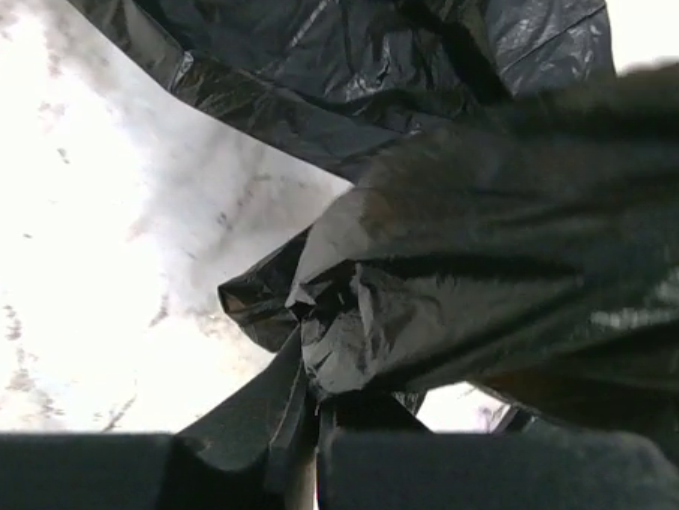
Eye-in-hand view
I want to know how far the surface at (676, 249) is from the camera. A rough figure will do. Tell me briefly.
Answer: Depth: 2 inches.
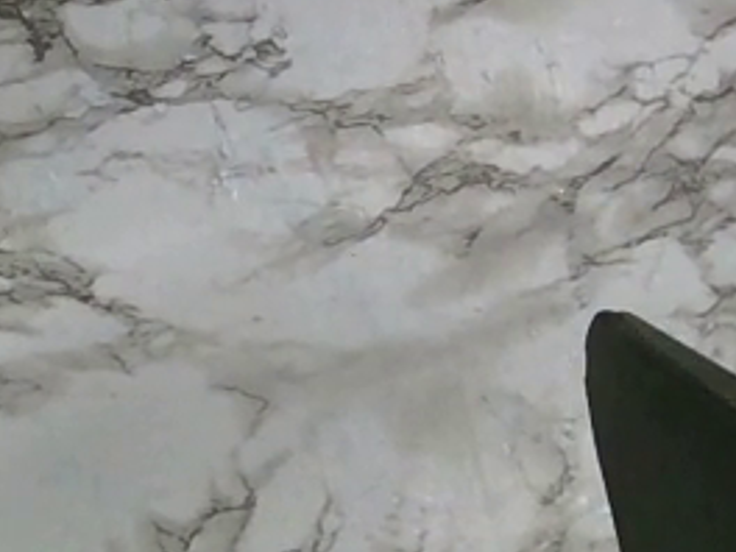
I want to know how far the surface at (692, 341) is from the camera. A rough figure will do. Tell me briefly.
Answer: Depth: 15 inches.
